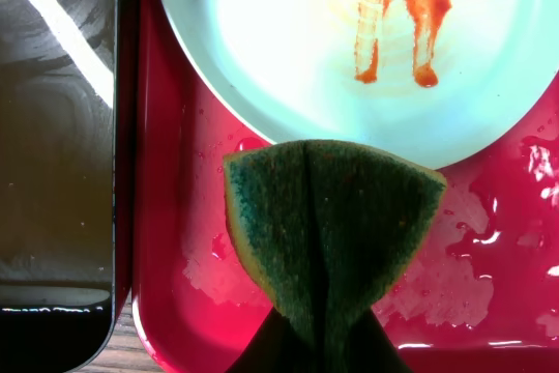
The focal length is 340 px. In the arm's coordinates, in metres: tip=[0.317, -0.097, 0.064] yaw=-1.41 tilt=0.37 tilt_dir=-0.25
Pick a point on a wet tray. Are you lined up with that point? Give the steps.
Wet tray: pixel (509, 258)
Where the gripper would land: (298, 239)
Offset right in the picture ≈ 0.114 m
Offset up in the picture ≈ -0.014 m
Picture right, in the arm's axes = (cos(yaw), sin(yaw)) = (cos(-1.41), sin(-1.41)) = (0.160, -0.987)
Picture up, in the arm's axes = (-sin(yaw), cos(yaw)) = (0.987, 0.160)
Move = offset right * picture right + offset up * picture up = 0.114 * (0.160, -0.987) + (-0.014) * (0.987, 0.160) = (0.004, -0.115) m
Goal = tip + move = (0.317, -0.097) + (0.004, -0.115) = (0.321, -0.212) m
Length of the move = sqrt(0.004^2 + (-0.115)^2) = 0.115 m
Lined up (within 0.02 m)? 0.115 >= 0.02, so no
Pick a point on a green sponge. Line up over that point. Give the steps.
Green sponge: pixel (328, 228)
Where the gripper would land: (298, 239)
Offset right in the picture ≈ -0.002 m
Offset up in the picture ≈ 0.028 m
Picture right, in the arm's axes = (cos(yaw), sin(yaw)) = (cos(-1.41), sin(-1.41)) = (0.160, -0.987)
Picture up, in the arm's axes = (-sin(yaw), cos(yaw)) = (0.987, 0.160)
Move = offset right * picture right + offset up * picture up = -0.002 * (0.160, -0.987) + 0.028 * (0.987, 0.160) = (0.027, 0.006) m
Goal = tip + move = (0.317, -0.097) + (0.027, 0.006) = (0.344, -0.091) m
Length of the move = sqrt(0.027^2 + 0.006^2) = 0.028 m
Lined up before moving (within 0.02 m)? 0.028 >= 0.02, so no
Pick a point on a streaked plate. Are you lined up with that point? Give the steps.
Streaked plate: pixel (375, 62)
Where the gripper would land: (298, 239)
Offset right in the picture ≈ 0.036 m
Offset up in the picture ≈ 0.083 m
Picture right, in the arm's axes = (cos(yaw), sin(yaw)) = (cos(-1.41), sin(-1.41)) = (0.160, -0.987)
Picture up, in the arm's axes = (-sin(yaw), cos(yaw)) = (0.987, 0.160)
Move = offset right * picture right + offset up * picture up = 0.036 * (0.160, -0.987) + 0.083 * (0.987, 0.160) = (0.088, -0.022) m
Goal = tip + move = (0.317, -0.097) + (0.088, -0.022) = (0.405, -0.119) m
Length of the move = sqrt(0.088^2 + (-0.022)^2) = 0.091 m
Lined up (within 0.02 m)? 0.091 >= 0.02, so no
